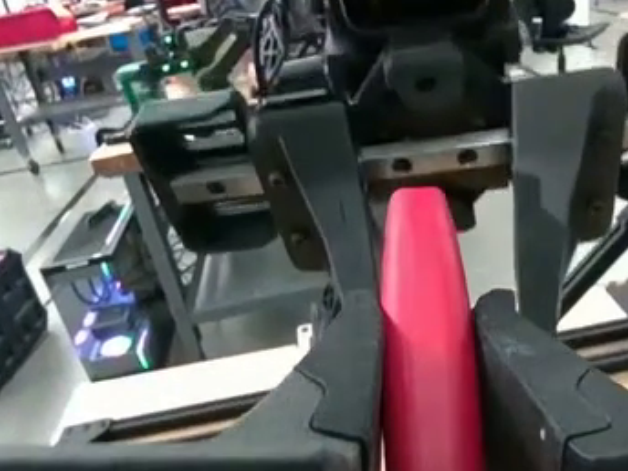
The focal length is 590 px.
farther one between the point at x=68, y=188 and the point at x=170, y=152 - The point at x=68, y=188
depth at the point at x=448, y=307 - 0.092 metres
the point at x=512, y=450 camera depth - 0.078 metres
